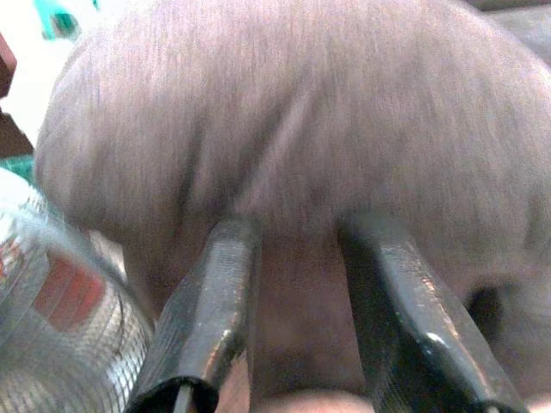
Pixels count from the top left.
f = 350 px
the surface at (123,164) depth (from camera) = 10.1cm
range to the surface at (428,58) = 11.2cm
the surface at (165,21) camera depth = 11.3cm
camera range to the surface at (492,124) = 11.2cm
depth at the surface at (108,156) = 10.2cm
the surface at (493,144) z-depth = 11.2cm
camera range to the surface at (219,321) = 5.6cm
